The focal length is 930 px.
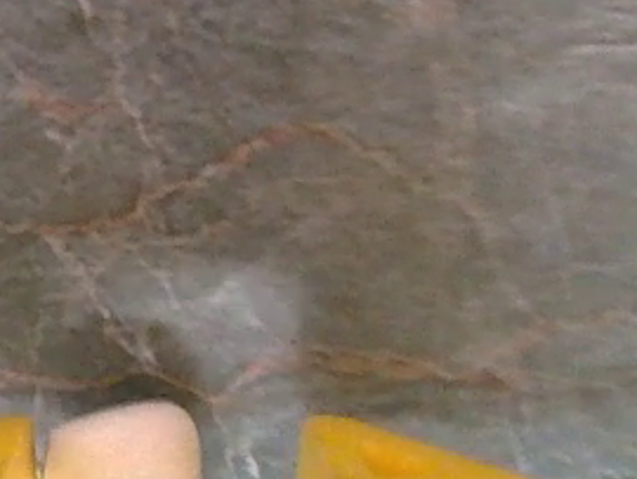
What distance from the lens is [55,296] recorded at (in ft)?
0.308

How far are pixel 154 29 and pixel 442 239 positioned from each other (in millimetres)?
35

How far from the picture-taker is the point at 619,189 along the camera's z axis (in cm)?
9.1

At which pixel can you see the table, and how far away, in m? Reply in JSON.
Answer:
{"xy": [156, 27], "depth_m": 0.079}

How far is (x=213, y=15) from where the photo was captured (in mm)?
79

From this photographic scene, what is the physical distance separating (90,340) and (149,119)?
0.027 m

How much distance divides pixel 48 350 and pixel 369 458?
0.036 meters

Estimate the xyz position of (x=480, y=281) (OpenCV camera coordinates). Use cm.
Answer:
(1.6, 0.4, 9.6)

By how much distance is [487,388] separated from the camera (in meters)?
0.103

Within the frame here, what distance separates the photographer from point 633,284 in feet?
0.319

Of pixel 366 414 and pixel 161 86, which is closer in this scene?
pixel 161 86

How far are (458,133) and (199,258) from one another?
0.091 ft

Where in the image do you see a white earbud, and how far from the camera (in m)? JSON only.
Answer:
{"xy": [116, 475], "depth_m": 0.095}

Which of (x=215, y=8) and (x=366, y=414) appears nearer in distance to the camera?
(x=215, y=8)

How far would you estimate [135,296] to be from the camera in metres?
0.094

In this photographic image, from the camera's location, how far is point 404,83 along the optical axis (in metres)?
0.084

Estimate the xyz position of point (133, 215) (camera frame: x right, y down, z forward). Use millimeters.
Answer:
(-18, -2, 89)

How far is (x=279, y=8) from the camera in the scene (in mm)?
79
